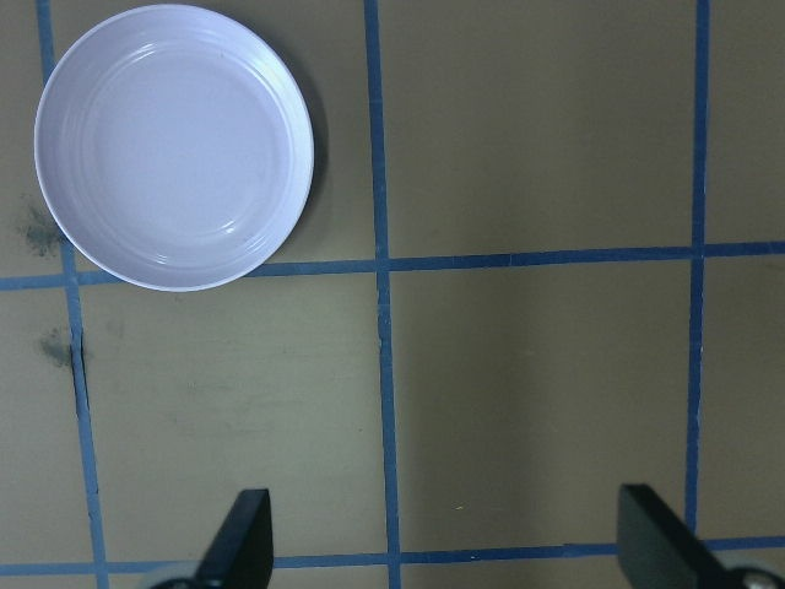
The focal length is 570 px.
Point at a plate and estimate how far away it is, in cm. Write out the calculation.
Pixel: (176, 138)
Edges: (34, 147), (313, 147)
Size in pixels = 313 − 34 = 279 px
Actual size ≈ 19.6 cm
Distance from the camera = focal length × actual size / size in pixels = 570 × 19.6 / 279 = 40.0 cm
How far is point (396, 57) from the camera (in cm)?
41.4
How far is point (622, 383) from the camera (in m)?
0.441
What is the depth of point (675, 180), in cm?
42.3
